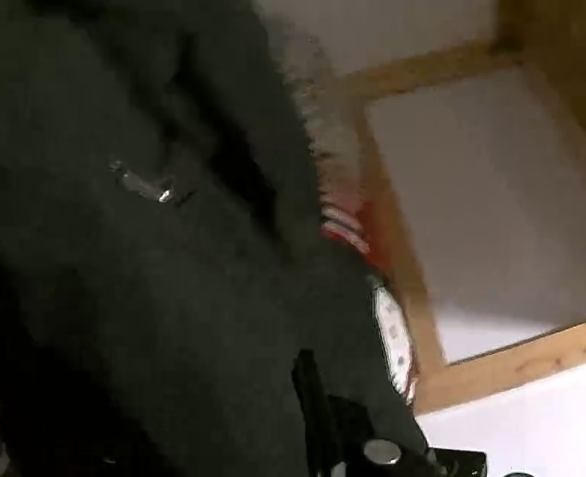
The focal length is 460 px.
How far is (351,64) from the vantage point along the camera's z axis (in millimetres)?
1633

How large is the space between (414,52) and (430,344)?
108.9cm

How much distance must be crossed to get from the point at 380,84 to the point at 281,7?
0.493 m

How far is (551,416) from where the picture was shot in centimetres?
96.8

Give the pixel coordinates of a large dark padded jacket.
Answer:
(80,179)

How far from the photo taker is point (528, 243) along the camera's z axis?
4.023ft

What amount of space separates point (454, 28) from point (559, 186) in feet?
2.328

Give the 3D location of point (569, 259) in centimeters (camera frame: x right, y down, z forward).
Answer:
(79.9, 5.1, 115.6)

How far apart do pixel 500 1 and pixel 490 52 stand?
0.732ft

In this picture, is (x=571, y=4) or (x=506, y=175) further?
(x=506, y=175)

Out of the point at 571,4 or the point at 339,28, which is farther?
the point at 339,28

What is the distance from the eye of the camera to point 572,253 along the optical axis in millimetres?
1159

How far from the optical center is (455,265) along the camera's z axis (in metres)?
1.263

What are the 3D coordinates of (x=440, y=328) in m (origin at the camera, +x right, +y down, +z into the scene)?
(0.400, 0.236, 1.185)

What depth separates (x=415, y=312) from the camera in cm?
122.6

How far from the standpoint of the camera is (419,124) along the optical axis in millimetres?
1559

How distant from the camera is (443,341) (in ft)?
3.825
